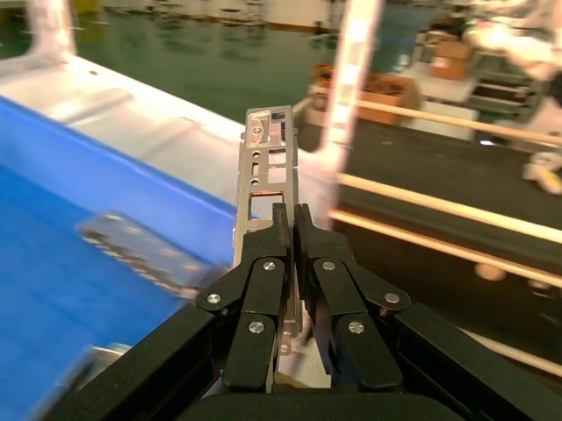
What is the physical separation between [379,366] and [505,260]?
100.5 centimetres

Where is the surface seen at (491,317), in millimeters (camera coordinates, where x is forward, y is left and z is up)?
(1246, -679, -346)

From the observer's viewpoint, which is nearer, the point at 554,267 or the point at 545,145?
the point at 554,267

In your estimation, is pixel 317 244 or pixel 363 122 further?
pixel 363 122

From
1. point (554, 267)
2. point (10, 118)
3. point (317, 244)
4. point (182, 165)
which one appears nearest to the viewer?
point (317, 244)

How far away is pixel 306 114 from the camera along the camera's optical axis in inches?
60.91

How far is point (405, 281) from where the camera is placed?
1332 millimetres

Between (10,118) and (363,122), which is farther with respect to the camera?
(363,122)

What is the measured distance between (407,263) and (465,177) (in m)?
0.393

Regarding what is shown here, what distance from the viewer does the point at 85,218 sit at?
14.18 inches

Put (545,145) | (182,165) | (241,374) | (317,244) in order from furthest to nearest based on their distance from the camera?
(545,145) > (182,165) > (317,244) > (241,374)

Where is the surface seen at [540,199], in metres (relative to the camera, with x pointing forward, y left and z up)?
(1.065, -0.712, 0.030)

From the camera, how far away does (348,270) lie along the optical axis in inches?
4.68

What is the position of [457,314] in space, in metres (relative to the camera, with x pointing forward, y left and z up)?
(1.228, -0.561, -0.333)

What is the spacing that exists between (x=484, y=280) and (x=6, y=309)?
1.484 metres

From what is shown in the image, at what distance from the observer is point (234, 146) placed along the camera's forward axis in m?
0.552

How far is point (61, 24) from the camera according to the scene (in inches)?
23.39

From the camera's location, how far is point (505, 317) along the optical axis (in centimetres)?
125.1

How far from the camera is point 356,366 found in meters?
0.081

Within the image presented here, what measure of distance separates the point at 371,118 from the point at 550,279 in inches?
36.83

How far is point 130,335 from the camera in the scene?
0.278 metres

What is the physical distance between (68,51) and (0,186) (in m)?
0.359

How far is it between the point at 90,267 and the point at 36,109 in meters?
0.317
